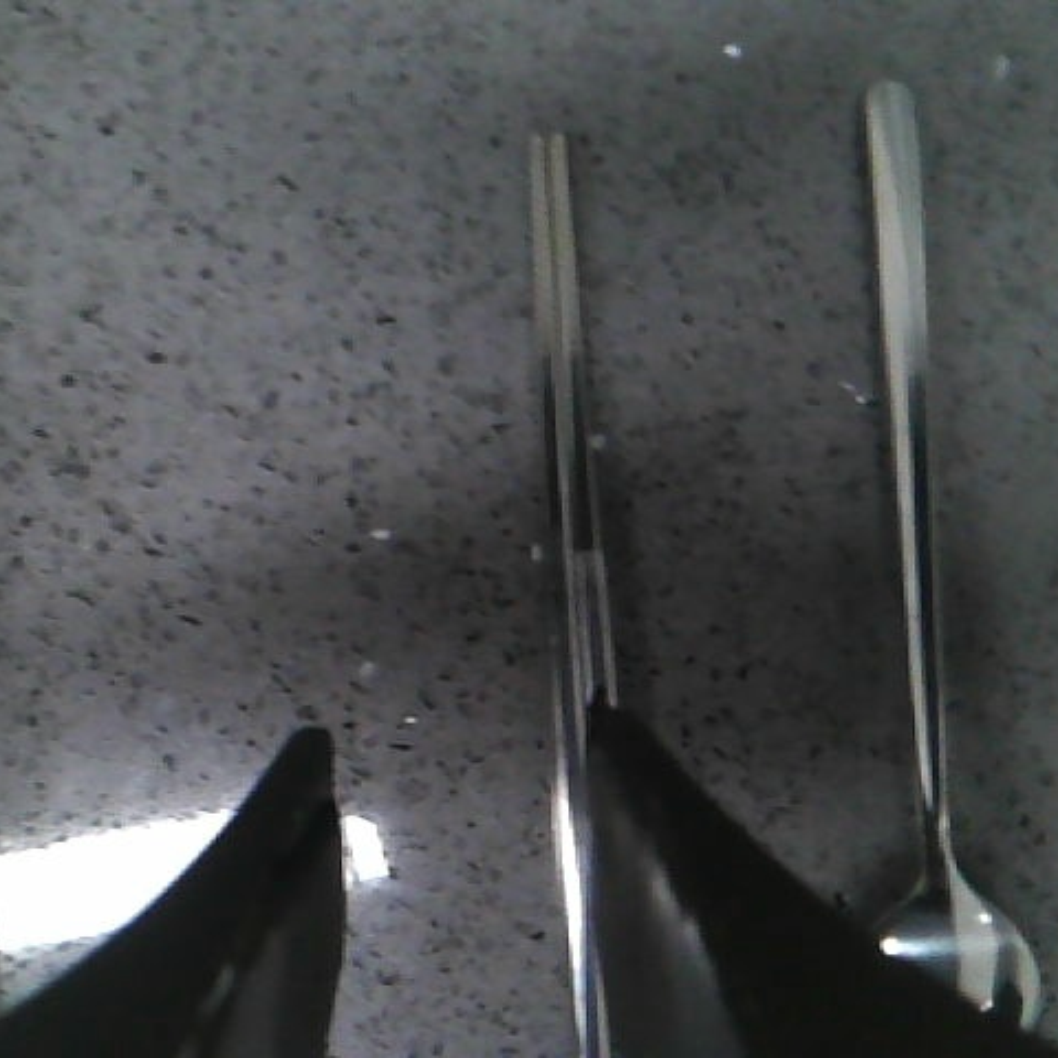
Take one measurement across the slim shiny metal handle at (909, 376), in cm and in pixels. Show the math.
Physical span ≈ 13.8 cm
Edges: (888, 82), (946, 860)
Span in the image = sqrt((946 - 888)^2 + (860 - 82)^2) = 780 px
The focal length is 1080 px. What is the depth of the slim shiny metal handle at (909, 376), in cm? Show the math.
Distance from the camera = focal length * physical span / span in the image = 1080 * 13.8 / 780 = 19.1 cm
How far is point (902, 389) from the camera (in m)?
0.19
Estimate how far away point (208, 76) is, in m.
0.20
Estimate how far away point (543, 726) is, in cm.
19.1
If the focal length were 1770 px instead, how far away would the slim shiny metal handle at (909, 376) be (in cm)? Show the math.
Distance from the camera = focal length * physical span / span in the image = 1770 * 13.8 / 780 = 31.3 cm
